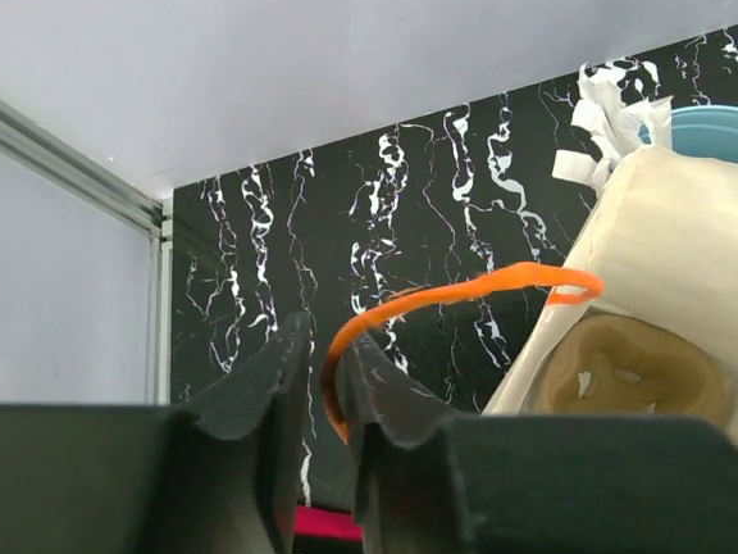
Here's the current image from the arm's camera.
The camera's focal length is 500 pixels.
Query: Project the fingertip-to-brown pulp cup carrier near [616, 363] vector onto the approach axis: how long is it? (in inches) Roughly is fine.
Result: 4
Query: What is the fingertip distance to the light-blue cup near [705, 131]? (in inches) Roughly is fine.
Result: 12
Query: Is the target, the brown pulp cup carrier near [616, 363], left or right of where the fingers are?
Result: right
